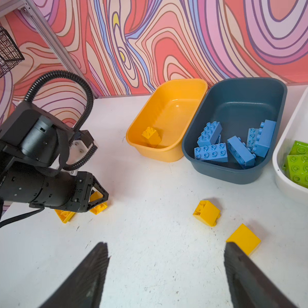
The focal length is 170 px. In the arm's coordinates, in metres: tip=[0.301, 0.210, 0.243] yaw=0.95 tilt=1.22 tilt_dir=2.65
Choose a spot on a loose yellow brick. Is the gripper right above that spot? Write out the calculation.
Loose yellow brick: pixel (244, 238)
Spot straight below the gripper: (215, 293)
Gap right in the picture ≈ 0.059 m
Gap up in the picture ≈ 0.055 m
Picture right, in the arm's axes = (cos(yaw), sin(yaw)) = (cos(0.95), sin(0.95)) = (0.582, 0.813)
Picture up, in the arm's axes = (-sin(yaw), cos(yaw)) = (-0.813, 0.582)
Move = gap right × picture right + gap up × picture up = 0.059 × (0.582, 0.813) + 0.055 × (-0.813, 0.582) = (-0.010, 0.080) m
New position = tip + move = (0.301, 0.210) + (-0.010, 0.080) = (0.291, 0.290) m
Length of the move = √((-0.010)² + 0.080²) = 0.081 m
Lined up (within 0.02 m)? 0.081 ≥ 0.02, so no
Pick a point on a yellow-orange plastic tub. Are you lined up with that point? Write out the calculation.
Yellow-orange plastic tub: pixel (168, 156)
Spot straight below the gripper: (215, 293)
Gap right in the picture ≈ -0.051 m
Gap up in the picture ≈ 0.235 m
Picture right, in the arm's axes = (cos(yaw), sin(yaw)) = (cos(0.95), sin(0.95)) = (0.582, 0.813)
Picture up, in the arm's axes = (-sin(yaw), cos(yaw)) = (-0.813, 0.582)
Move = gap right × picture right + gap up × picture up = -0.051 × (0.582, 0.813) + 0.235 × (-0.813, 0.582) = (-0.221, 0.095) m
New position = tip + move = (0.301, 0.210) + (-0.221, 0.095) = (0.080, 0.305) m
Length of the move = √((-0.221)² + 0.095²) = 0.241 m
Lined up (within 0.02 m)? 0.241 ≥ 0.02, so no
